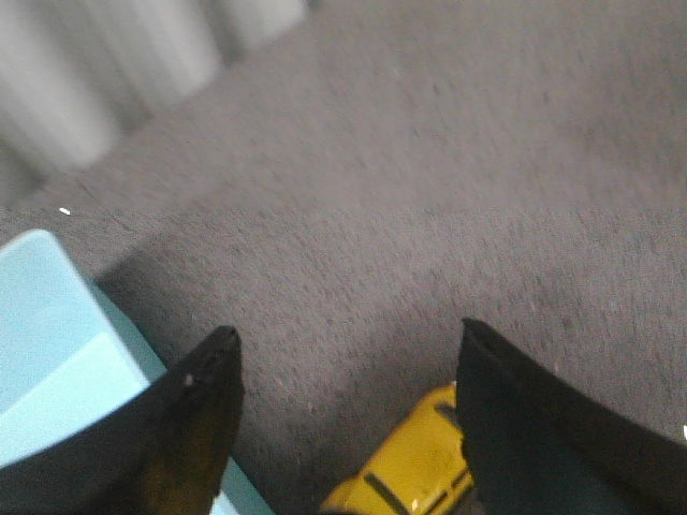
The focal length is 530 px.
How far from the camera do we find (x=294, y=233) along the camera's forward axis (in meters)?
0.399

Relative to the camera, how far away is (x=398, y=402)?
1.013ft

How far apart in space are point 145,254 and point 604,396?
0.327 meters

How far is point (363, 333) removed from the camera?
1.113 feet

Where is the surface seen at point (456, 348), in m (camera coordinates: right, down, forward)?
(0.068, 0.068, 0.322)

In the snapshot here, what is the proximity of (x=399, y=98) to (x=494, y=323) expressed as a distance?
231 millimetres

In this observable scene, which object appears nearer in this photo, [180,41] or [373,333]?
[373,333]

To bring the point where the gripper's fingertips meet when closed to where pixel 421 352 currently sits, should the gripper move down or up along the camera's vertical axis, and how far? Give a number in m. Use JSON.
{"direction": "down", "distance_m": 0.038}

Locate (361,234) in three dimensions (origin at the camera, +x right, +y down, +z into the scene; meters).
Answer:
(0.012, -0.001, 0.388)

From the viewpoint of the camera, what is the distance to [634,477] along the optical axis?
6.1 centimetres

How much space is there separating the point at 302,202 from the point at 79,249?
182 millimetres

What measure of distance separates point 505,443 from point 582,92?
1.358 ft

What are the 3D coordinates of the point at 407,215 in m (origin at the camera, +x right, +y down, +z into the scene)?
(0.047, -0.016, 0.391)

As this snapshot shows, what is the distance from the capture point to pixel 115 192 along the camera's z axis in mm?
461

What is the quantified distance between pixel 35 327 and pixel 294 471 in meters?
0.181

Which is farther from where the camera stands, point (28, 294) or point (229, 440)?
point (28, 294)

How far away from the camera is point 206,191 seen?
0.442 m

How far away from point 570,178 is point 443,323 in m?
0.149

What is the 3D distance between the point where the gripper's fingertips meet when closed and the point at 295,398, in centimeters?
21.7

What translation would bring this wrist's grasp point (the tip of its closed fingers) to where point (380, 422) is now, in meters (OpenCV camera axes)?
(0.021, 0.073, 0.188)

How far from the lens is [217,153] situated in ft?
1.537

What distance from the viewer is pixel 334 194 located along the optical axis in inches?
16.37

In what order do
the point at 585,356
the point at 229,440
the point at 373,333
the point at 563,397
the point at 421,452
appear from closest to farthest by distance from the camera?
the point at 563,397, the point at 229,440, the point at 421,452, the point at 585,356, the point at 373,333

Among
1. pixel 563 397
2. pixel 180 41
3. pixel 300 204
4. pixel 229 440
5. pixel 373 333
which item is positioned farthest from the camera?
pixel 180 41

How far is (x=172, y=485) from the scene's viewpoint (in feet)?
0.256

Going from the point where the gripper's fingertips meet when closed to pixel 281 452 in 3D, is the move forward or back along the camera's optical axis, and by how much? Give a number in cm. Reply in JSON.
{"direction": "forward", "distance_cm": 18.8}
